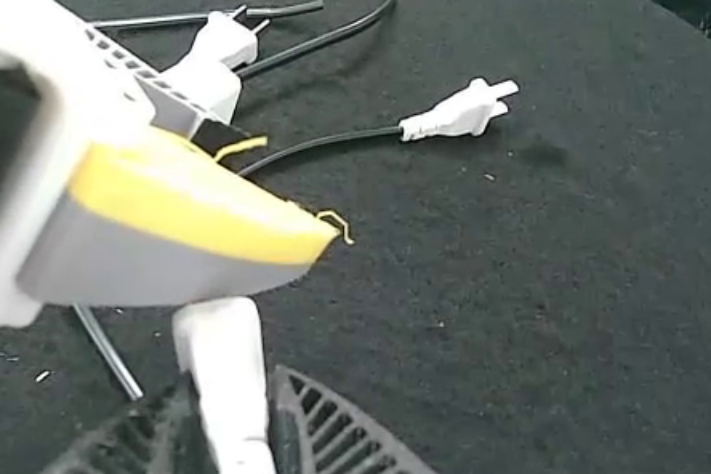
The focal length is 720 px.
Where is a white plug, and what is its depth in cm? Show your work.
Position in the image: (465, 114)
Edge pixels: (450, 96), (472, 135)
Apparent size = √((472 − 450)² + (135 − 96)²) = 45 px
Physical size ≈ 1.9 cm
Depth = focal length × physical size ÷ apparent size = 720 × 1.9 ÷ 45 = 30.4 cm
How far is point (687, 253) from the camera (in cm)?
29.1
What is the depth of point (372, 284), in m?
0.25
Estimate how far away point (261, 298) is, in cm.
23.6
